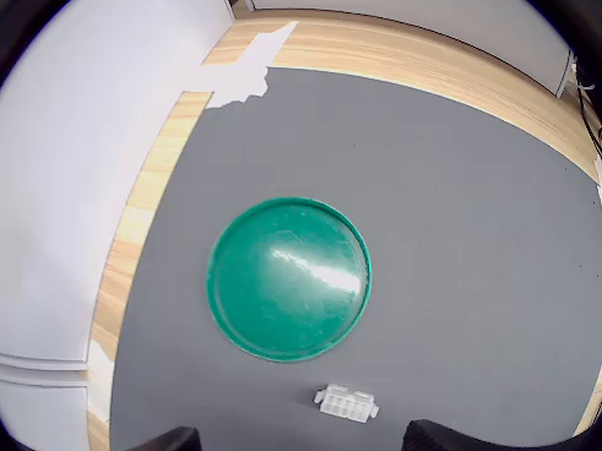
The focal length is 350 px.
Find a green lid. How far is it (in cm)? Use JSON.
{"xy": [287, 278], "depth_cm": 18.1}
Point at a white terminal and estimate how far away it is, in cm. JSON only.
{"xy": [346, 405], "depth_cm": 14.3}
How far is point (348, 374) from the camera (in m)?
0.166
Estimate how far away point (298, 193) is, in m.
0.195
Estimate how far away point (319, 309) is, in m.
0.174
